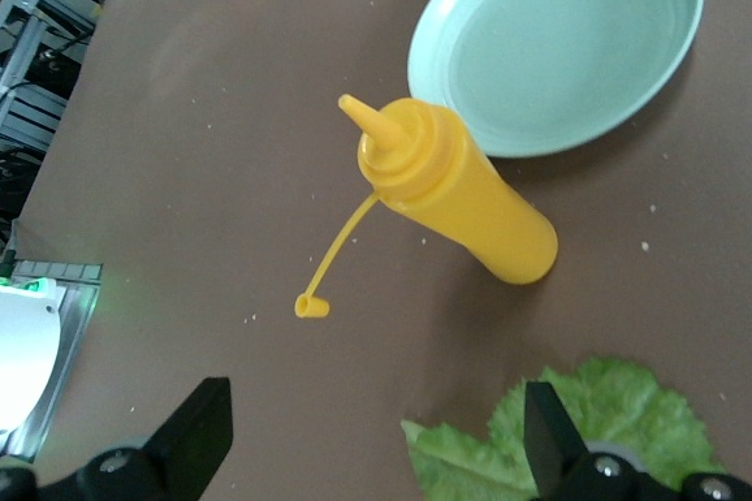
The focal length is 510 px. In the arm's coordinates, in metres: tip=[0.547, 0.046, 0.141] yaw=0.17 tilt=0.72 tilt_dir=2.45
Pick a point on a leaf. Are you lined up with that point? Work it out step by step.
Leaf: at (471, 479)
Spot straight below the gripper: (510, 402)
Offset right in the image ≈ -0.030 m
Offset up in the image ≈ -0.038 m
Image right, in the arm's axes = (cos(yaw), sin(yaw)) = (cos(0.17), sin(0.17)) = (0.986, 0.169)
Image up, in the arm's axes = (-sin(yaw), cos(yaw)) = (-0.169, 0.986)
Move = offset right × image right + offset up × image up = -0.030 × (0.986, 0.169) + (-0.038) × (-0.169, 0.986) = (-0.023, -0.043) m
New position = tip + move = (0.547, 0.046) + (-0.023, -0.043) = (0.524, 0.003) m
Distance to move = √((-0.023)² + (-0.043)²) = 0.049 m
Lined up (within 0.02 m)? 0.049 ≥ 0.02, so no
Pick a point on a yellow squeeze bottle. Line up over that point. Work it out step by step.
Yellow squeeze bottle: at (422, 162)
Spot straight below the gripper: (510, 402)
Offset right in the image ≈ 0.018 m (as if seen from straight overhead; perspective puts the point's pixel left of the landing spot)
Offset up in the image ≈ 0.079 m
Image right, in the arm's axes = (cos(yaw), sin(yaw)) = (cos(0.17), sin(0.17)) = (0.986, 0.169)
Image up, in the arm's axes = (-sin(yaw), cos(yaw)) = (-0.169, 0.986)
Move = offset right × image right + offset up × image up = 0.018 × (0.986, 0.169) + 0.079 × (-0.169, 0.986) = (0.004, 0.081) m
New position = tip + move = (0.547, 0.046) + (0.004, 0.081) = (0.551, 0.127) m
Distance to move = √(0.004² + 0.081²) = 0.081 m
Lined up before moving (within 0.02 m)? 0.081 ≥ 0.02, so no
